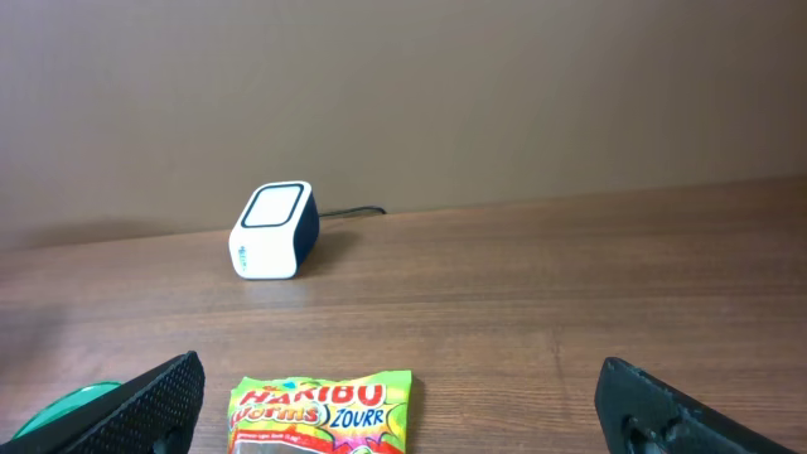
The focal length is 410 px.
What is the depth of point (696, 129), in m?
0.54
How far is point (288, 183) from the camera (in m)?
0.57
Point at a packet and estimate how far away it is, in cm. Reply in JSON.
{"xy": [298, 414], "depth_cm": 27.7}
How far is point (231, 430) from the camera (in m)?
0.27
